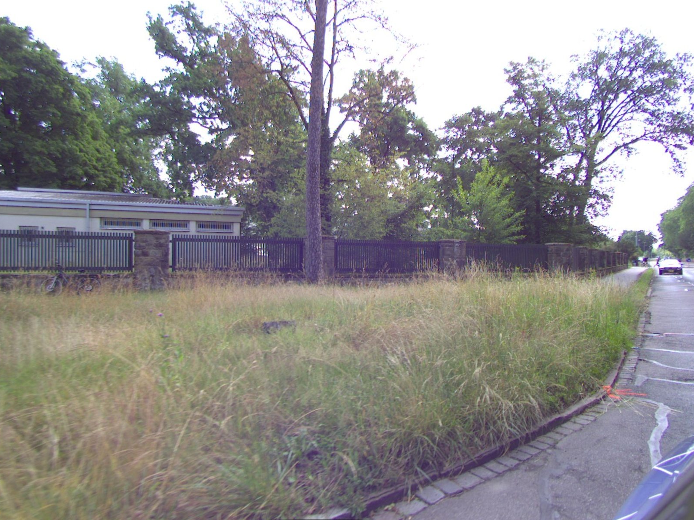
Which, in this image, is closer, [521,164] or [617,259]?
[521,164]

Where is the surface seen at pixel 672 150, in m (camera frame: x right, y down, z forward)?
(32.14, -10.46, 44.61)

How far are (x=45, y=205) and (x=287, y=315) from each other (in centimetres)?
1959

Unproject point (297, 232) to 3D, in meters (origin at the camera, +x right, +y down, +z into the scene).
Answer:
(-2.12, -1.13, 18.09)

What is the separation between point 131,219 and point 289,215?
8899 mm

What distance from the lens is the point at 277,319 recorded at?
633cm

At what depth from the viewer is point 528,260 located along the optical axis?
2059 cm

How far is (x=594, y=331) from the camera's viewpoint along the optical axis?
6.27m

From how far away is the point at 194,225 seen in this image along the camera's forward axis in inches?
912

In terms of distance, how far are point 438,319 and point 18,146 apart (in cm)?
3528

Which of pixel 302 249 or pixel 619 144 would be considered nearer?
pixel 302 249

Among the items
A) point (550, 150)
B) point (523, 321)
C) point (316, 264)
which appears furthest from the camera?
point (550, 150)

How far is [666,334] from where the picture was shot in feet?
32.1

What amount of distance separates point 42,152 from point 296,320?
3100 cm

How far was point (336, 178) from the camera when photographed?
66.7ft

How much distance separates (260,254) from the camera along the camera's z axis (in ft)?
52.1

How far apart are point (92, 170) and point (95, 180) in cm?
71

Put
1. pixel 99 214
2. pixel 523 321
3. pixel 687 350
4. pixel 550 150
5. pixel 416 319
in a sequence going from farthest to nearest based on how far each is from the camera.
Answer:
1. pixel 550 150
2. pixel 99 214
3. pixel 687 350
4. pixel 416 319
5. pixel 523 321

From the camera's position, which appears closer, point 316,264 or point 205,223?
point 316,264

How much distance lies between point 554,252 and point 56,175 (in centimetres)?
3275

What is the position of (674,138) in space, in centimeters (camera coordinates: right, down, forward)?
(2815, -1014, 3879)

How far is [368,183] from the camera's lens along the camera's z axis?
65.6 ft

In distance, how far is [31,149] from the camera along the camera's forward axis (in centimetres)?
2785
